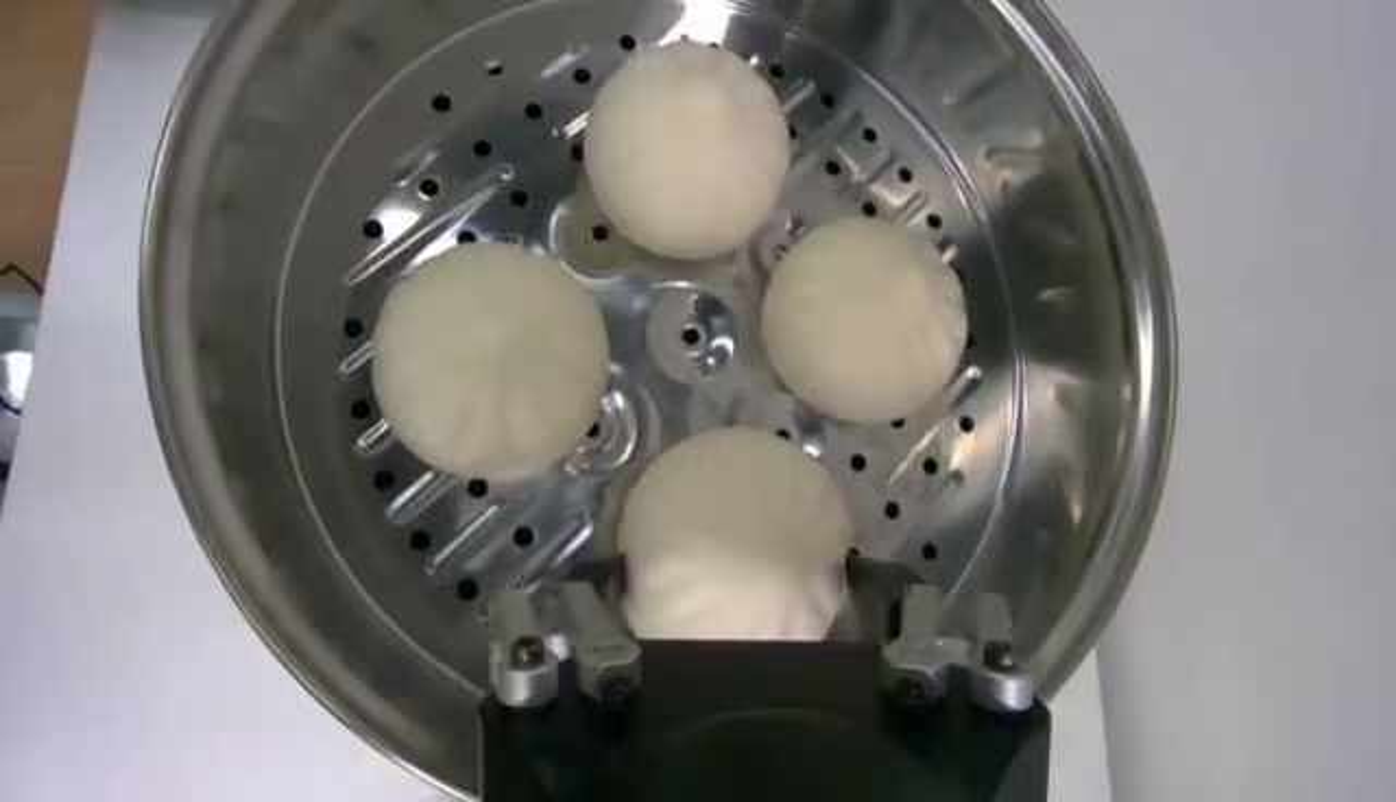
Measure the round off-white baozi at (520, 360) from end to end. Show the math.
Real size ≈ 7.2 cm
Opposite edges: (374, 360), (607, 360)
Size in the image = 607 − 374 = 233 px
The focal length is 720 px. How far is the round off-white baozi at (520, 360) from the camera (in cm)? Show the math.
Depth = focal length × real size ÷ size in the image = 720 × 7.2 ÷ 233 = 22.2 cm
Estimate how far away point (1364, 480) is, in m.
0.505
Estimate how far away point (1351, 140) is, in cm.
51.0
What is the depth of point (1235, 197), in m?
0.495
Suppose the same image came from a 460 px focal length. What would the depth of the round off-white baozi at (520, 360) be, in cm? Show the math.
Depth = focal length × real size ÷ size in the image = 460 × 7.2 ÷ 233 = 14.2 cm
